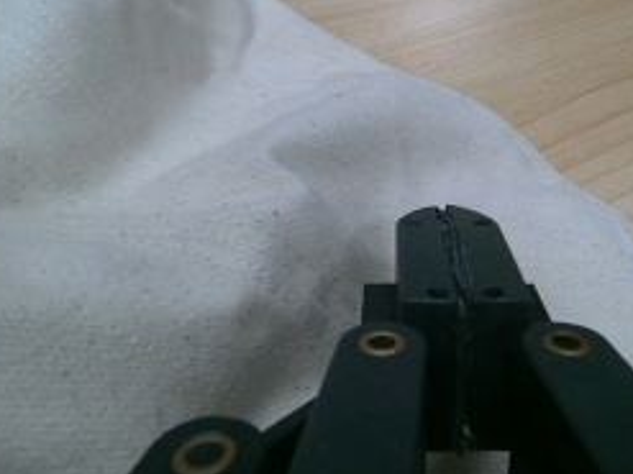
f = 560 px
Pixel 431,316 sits 79 millimeters from the camera.
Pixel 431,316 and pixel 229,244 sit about 54 millimeters from each other.
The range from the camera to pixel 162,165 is 169 millimeters.
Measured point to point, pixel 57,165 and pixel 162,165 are 27 millimeters apart.
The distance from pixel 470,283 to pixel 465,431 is 22 millimeters.
